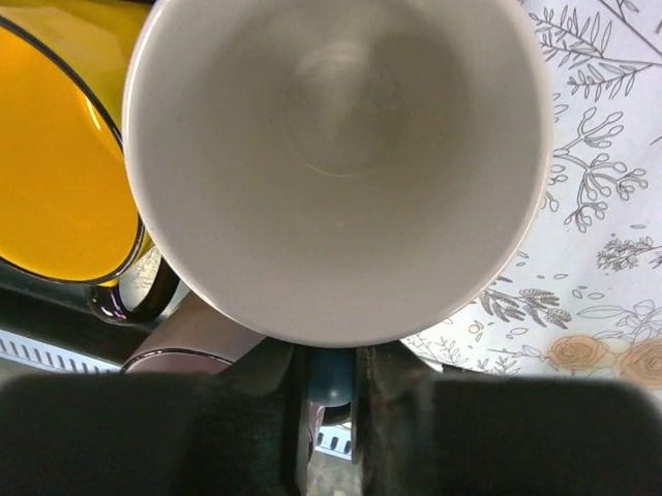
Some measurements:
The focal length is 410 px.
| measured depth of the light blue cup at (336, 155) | 5.5in |
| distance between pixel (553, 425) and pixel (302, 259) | 3.1in |
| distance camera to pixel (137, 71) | 3.0in |
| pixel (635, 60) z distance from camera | 5.7in |
